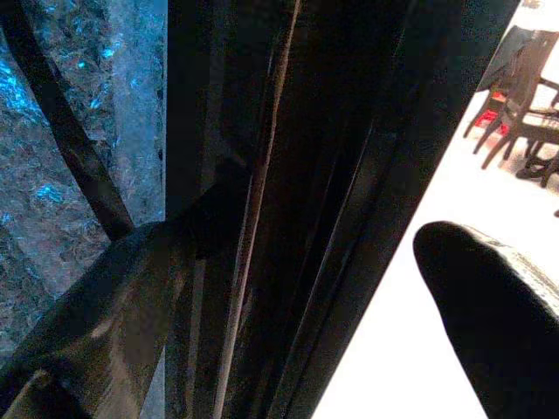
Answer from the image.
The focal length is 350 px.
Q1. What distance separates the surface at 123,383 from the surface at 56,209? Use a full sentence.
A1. The surface at 123,383 and the surface at 56,209 sit about 2.9 inches from each other.

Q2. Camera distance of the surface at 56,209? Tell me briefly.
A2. The depth at the surface at 56,209 is 4.4 inches.

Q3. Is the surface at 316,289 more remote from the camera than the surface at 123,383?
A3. Yes

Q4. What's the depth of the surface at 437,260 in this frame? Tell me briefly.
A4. The surface at 437,260 sits 3.6 inches from the camera.

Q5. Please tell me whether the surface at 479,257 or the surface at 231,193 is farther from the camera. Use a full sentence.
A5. From the camera's viewpoint, the farther of the surface at 479,257 and the surface at 231,193 is the surface at 231,193.

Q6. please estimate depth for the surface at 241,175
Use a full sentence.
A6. The estimated depth of the surface at 241,175 from the camera is 3.7 inches.

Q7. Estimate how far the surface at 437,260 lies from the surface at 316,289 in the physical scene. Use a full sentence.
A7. The surface at 437,260 lies at a distance from the surface at 316,289 of about 1.7 inches.

